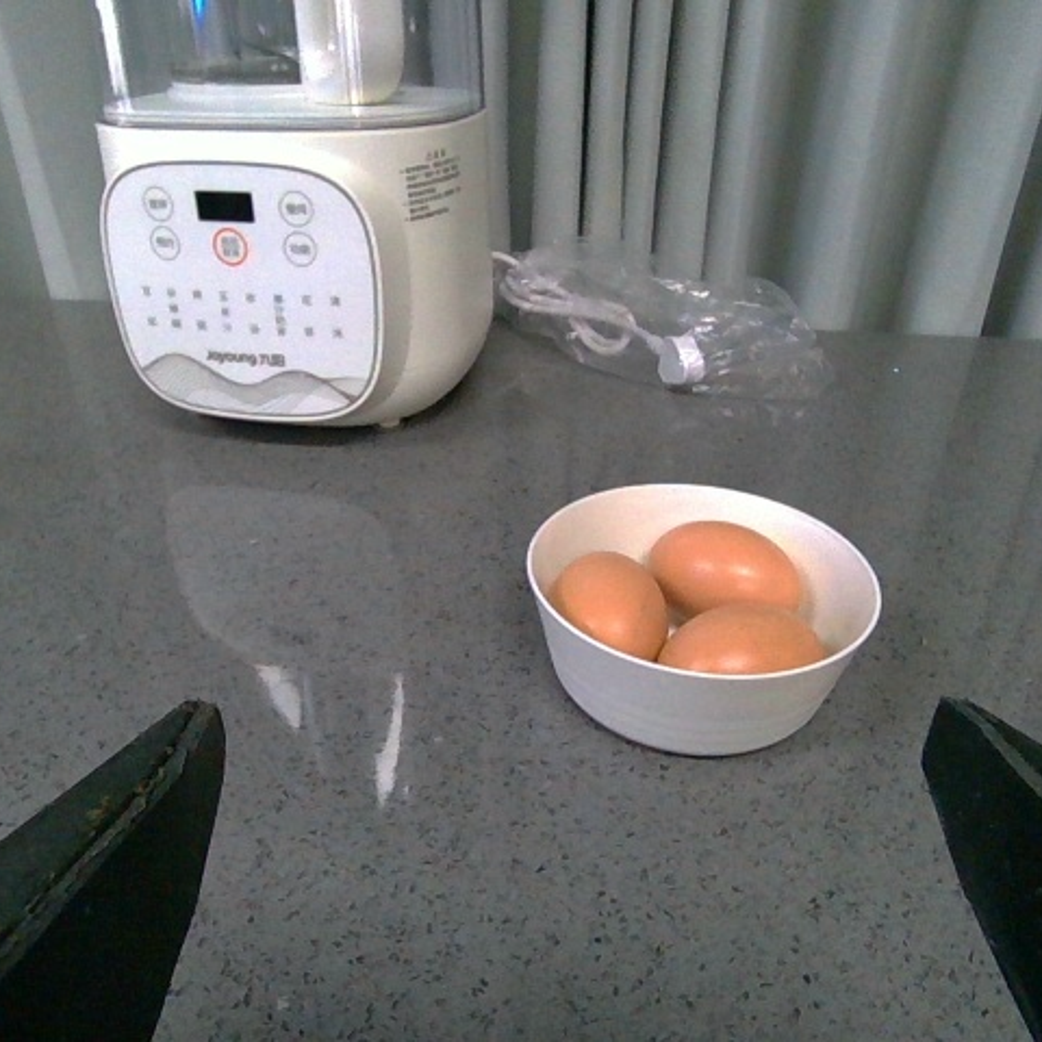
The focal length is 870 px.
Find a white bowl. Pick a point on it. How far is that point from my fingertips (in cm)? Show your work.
Where the fingertips would meet: pixel (556, 726), depth ≈ 10.0 cm
White bowl: pixel (676, 710), depth ≈ 26.2 cm
Ahead = object depth - fingertip depth = 26.2 - 10.0 = 16.2 cm
Right of the fingertips ≈ 4.9 cm
Down from the fingertips ≈ 3.2 cm
Total distance = √(ahead² + right² + down²) = √(16.2² + 4.9² + 3.2²) = 17.2 cm
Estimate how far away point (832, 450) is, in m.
0.49
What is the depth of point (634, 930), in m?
0.23
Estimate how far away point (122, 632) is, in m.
0.34
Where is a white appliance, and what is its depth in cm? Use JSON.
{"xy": [296, 142], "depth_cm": 40.1}
